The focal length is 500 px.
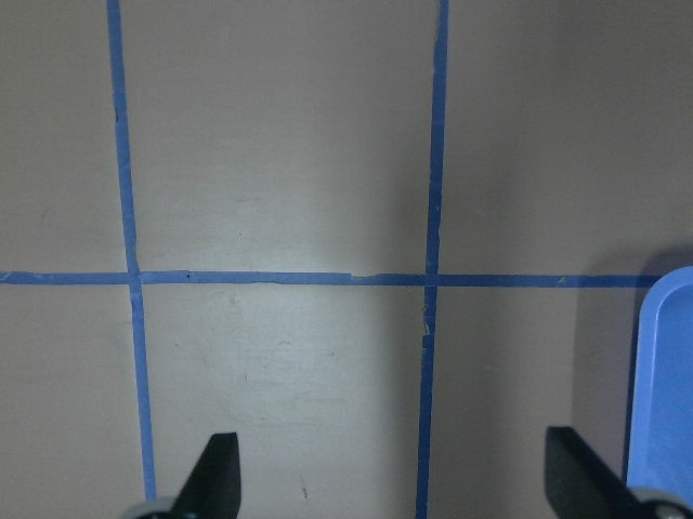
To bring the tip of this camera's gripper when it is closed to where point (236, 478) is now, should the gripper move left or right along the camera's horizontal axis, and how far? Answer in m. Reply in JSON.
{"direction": "left", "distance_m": 0.044}

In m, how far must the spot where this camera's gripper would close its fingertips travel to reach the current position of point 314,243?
0.25

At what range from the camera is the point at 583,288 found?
1.302 ft

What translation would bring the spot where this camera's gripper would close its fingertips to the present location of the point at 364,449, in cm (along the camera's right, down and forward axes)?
(0.0, 10.4, 27.0)

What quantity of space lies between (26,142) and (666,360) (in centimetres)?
53.8

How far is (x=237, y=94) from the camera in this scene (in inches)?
14.90

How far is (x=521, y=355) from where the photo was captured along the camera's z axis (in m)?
0.41

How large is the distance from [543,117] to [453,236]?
110 millimetres

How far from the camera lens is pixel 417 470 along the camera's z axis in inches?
17.02

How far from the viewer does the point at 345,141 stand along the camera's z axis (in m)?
0.38

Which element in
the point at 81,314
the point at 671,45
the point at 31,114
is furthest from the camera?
the point at 81,314

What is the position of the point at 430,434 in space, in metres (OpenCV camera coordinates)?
(0.069, 0.146, 0.426)

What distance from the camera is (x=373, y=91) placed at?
0.37m

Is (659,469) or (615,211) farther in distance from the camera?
(659,469)

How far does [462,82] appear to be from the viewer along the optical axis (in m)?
0.37

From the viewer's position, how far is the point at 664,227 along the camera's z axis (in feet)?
1.26

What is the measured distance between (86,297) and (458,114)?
0.33 metres

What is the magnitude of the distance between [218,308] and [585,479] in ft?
1.10

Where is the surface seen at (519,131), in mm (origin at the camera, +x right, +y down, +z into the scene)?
(127, -98, 376)

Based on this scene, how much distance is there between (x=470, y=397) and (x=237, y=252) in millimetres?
226

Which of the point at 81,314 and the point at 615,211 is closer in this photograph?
the point at 615,211

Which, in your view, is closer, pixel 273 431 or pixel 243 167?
pixel 243 167

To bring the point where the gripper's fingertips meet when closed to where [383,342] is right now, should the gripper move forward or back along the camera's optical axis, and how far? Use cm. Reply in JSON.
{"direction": "forward", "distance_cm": 25.1}

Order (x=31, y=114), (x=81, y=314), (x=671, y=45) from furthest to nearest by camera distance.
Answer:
1. (x=81, y=314)
2. (x=31, y=114)
3. (x=671, y=45)

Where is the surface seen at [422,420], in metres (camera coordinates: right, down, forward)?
(0.062, 0.134, 0.423)

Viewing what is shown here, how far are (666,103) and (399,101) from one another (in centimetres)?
19.6

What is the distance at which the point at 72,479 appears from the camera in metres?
0.45
